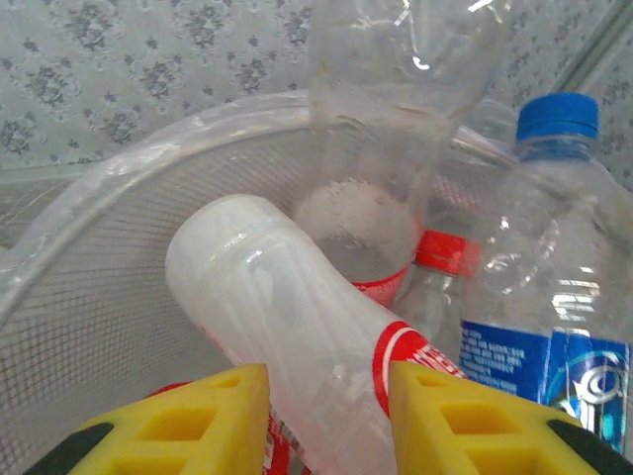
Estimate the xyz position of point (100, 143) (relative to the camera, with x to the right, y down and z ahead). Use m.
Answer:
(-0.292, -0.124, 0.508)

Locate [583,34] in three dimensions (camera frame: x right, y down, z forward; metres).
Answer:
(0.447, -0.348, 0.655)

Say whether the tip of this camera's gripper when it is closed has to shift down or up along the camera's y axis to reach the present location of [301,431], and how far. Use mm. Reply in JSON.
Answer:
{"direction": "down", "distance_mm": 23}

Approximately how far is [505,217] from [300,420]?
0.123 m

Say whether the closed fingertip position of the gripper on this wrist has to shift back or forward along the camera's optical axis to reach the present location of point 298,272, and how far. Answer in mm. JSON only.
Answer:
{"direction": "forward", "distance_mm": 38}

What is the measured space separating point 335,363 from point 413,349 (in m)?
0.024

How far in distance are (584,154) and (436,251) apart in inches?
3.05

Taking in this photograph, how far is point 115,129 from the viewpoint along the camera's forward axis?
49.9 cm

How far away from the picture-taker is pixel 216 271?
5.18 inches

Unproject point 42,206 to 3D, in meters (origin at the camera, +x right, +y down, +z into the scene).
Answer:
(-0.330, -0.038, 0.453)

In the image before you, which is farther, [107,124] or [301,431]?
[107,124]

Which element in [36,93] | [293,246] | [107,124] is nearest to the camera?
[293,246]

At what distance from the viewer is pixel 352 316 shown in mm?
122

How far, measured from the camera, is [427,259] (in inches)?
8.13

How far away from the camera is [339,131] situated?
7.01 inches

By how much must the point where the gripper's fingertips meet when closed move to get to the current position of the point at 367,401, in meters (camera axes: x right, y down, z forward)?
(0.011, 0.009, 0.013)

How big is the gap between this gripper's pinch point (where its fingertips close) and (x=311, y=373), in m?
0.023

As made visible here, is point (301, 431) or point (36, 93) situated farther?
point (36, 93)

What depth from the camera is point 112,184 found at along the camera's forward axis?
14.0cm

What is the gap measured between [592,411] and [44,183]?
56.6 cm

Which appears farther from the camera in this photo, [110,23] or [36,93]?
[36,93]

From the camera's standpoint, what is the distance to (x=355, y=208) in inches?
7.28

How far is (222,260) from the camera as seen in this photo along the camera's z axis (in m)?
0.132

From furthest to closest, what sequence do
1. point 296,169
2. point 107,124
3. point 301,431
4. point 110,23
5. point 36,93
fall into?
point 107,124 → point 36,93 → point 110,23 → point 296,169 → point 301,431

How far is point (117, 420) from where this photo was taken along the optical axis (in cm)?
6.4

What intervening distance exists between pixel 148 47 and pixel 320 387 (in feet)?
1.494

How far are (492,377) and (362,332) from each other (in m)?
0.057
